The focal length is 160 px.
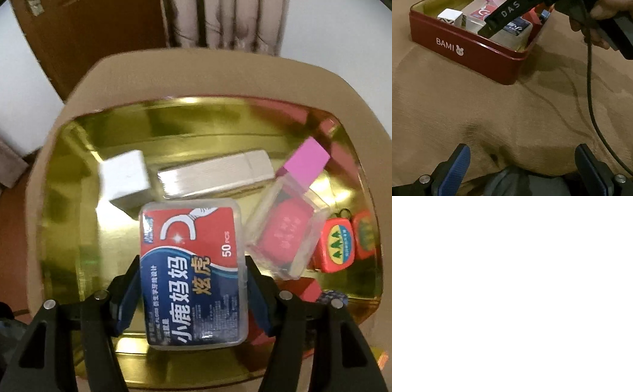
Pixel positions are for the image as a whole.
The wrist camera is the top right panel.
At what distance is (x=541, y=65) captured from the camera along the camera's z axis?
234 millimetres

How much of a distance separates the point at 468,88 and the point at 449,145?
6.7 centimetres

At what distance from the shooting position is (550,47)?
0.866 feet

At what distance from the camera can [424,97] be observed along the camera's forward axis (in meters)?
0.163

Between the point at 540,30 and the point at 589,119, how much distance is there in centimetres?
13.5

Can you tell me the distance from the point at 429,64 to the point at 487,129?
0.111m

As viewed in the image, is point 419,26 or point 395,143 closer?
point 395,143

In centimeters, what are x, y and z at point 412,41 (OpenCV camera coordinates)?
(-14.9, -8.4, 19.5)

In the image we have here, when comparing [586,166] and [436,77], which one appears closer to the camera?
[586,166]

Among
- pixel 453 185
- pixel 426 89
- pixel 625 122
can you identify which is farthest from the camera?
pixel 625 122

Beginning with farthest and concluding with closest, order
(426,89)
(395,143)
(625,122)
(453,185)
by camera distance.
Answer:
(625,122)
(426,89)
(395,143)
(453,185)

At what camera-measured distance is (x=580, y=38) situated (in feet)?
1.008

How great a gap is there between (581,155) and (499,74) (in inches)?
4.97

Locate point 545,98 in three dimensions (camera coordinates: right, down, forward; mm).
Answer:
(41, 1, 200)

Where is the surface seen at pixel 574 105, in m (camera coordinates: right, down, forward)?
(0.082, 0.010, 0.202)

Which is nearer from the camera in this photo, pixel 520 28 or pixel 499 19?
pixel 499 19

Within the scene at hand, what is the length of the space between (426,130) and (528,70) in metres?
0.152

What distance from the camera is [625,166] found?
0.154m

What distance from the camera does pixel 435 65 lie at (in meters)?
0.184

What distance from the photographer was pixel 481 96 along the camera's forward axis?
0.588ft

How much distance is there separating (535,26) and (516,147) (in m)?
0.178

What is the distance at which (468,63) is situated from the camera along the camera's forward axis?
0.617 feet

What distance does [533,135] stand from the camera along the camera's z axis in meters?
0.170
